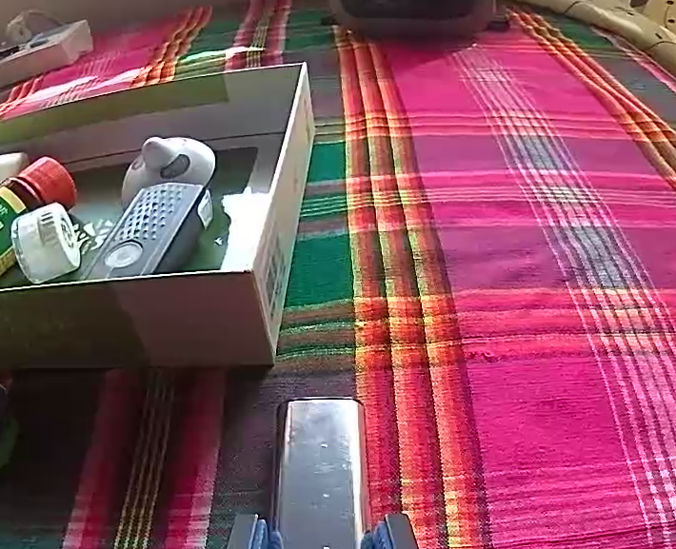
Q: In this picture, how far from the camera is pixel (398, 547)? Report lengths in centimeters.
A: 9.7 cm.
Q: Depth estimate for pixel (607, 240), please. Report lengths in centimeters.
A: 20.0 cm.
Q: Say how far pixel (398, 547) is from pixel (53, 137). Report lengths in centimeters.
A: 26.9 cm.
Q: What's the depth of pixel (28, 196) in this frame? Report lengths in centimeters.
A: 21.4 cm.
Q: What is the depth value of pixel (618, 24)? Report lengths in centimeters.
A: 41.3 cm.
Q: Order pixel (53, 137) and pixel (109, 410) by distance to the camera: which is closest?
A: Pixel (109, 410).
Q: How far back from the lens is pixel (188, 226)? Report lengths in centimeters.
A: 19.4 cm.
